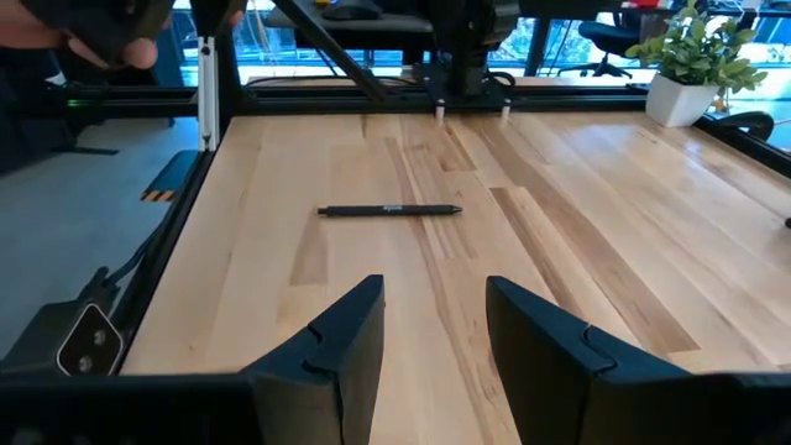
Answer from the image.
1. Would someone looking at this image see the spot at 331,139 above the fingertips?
yes
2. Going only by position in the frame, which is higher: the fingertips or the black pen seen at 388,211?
the black pen seen at 388,211
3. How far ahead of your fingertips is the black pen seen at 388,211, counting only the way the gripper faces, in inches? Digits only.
11.3
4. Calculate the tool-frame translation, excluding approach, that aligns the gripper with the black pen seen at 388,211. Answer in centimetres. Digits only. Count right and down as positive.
-2.5, 7.5
